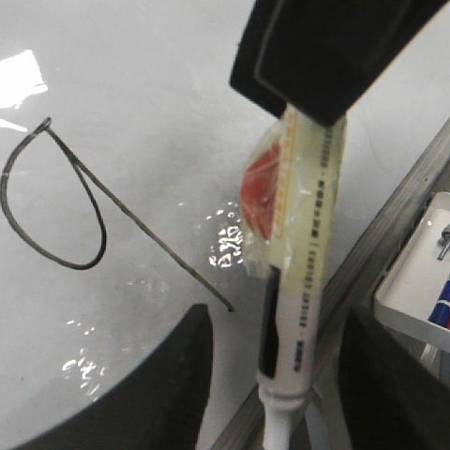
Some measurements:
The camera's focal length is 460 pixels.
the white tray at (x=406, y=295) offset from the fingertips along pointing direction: 30.2 cm
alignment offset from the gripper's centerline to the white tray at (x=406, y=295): right 13.3 cm and down 17.3 cm
